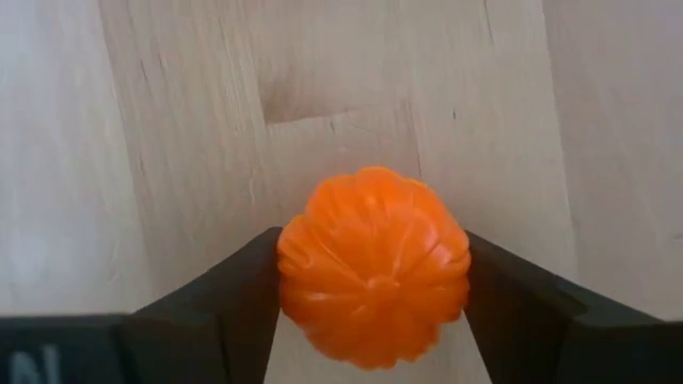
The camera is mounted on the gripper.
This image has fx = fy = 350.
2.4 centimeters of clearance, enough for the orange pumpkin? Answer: No.
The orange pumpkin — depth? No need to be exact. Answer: 8 centimeters.
